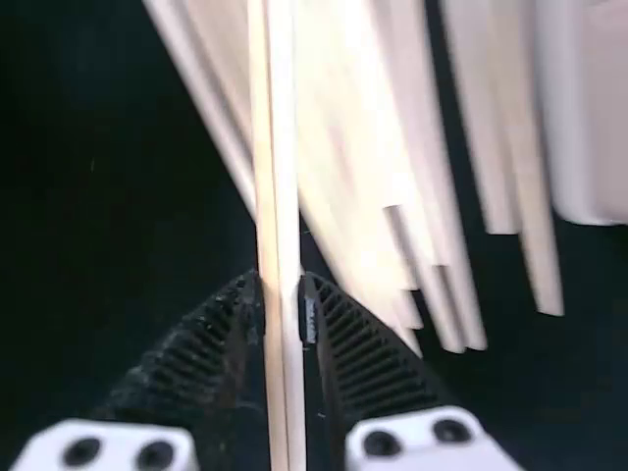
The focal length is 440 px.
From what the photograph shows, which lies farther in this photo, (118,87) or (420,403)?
(118,87)

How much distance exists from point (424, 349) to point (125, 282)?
0.13 metres

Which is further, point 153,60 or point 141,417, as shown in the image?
point 153,60

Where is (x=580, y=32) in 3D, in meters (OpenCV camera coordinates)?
(0.094, -0.068, 0.155)

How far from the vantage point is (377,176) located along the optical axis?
6.81 inches

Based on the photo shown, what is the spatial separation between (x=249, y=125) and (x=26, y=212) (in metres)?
0.09

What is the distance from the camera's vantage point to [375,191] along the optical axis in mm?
174

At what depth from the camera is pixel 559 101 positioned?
17.4cm

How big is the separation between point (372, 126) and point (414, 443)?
0.394ft

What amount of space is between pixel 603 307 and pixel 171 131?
20.0cm

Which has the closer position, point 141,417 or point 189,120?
point 141,417

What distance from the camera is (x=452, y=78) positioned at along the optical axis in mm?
168

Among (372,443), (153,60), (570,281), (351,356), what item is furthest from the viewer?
(570,281)

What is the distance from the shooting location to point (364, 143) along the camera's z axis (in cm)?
17.0

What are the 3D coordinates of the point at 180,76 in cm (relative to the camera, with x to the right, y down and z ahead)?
(-4.5, -5.3, 15.6)

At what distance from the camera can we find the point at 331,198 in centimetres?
17.3

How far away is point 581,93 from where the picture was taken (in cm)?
16.5

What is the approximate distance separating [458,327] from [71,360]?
15.9 cm

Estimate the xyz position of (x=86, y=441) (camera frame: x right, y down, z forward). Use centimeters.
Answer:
(-3.6, 3.5, 7.4)

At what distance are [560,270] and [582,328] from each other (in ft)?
0.10

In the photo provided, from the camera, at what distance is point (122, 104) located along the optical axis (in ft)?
0.51

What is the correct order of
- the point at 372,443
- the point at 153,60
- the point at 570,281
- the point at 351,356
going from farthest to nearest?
1. the point at 570,281
2. the point at 153,60
3. the point at 351,356
4. the point at 372,443

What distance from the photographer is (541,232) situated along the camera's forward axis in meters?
0.19
